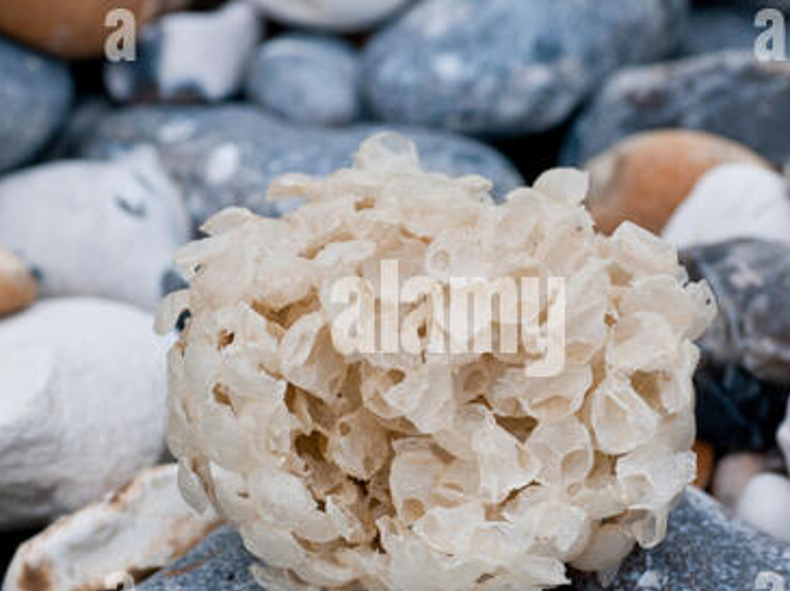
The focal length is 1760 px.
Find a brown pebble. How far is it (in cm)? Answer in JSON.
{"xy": [654, 176], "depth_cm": 32.1}
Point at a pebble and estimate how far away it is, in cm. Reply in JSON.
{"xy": [265, 150], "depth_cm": 33.0}
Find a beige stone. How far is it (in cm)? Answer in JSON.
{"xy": [102, 548], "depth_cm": 26.2}
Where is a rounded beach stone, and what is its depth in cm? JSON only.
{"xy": [717, 102], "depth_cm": 34.1}
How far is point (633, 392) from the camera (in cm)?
23.3
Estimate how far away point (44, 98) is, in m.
0.326
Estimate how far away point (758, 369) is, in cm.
27.9
